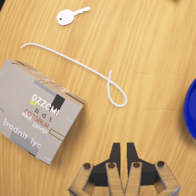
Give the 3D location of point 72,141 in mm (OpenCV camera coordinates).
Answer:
(-44, 72, 249)

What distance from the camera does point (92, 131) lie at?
247 millimetres

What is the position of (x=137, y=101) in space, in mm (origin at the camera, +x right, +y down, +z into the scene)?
(63, 5, 241)

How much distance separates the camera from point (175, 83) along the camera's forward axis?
0.24 metres

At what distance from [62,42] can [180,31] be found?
0.20 meters

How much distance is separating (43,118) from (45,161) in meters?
0.06

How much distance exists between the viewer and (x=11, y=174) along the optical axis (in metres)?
0.26

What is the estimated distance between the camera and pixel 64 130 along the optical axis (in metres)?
0.18

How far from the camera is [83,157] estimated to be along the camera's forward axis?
25.2cm

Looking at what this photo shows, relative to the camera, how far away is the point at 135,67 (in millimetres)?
234

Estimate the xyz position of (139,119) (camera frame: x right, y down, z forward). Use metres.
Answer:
(0.067, 0.035, 0.244)

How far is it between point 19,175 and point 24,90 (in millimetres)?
195

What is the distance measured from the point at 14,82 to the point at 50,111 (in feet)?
0.20

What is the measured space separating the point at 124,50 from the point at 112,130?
0.418ft

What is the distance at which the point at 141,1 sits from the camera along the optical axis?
0.725ft

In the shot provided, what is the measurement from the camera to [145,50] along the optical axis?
0.23 meters

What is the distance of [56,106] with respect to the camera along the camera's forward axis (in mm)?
179
